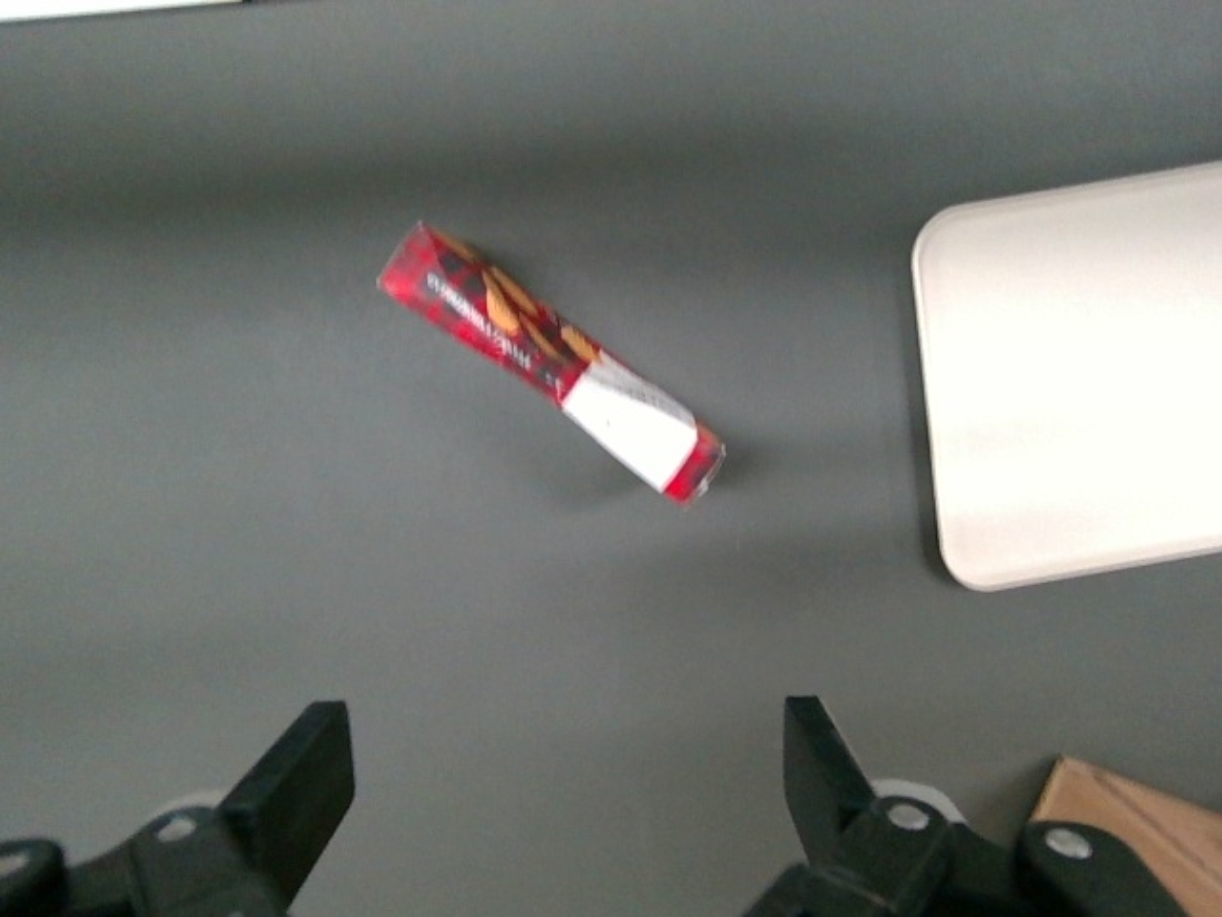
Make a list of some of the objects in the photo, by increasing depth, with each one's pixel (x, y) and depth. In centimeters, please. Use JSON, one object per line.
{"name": "red snack bar", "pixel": [432, 274], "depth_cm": 39.9}
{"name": "brown wooden block", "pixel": [1180, 841], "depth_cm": 47.5}
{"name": "white plastic tray", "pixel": [1072, 339], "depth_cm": 51.1}

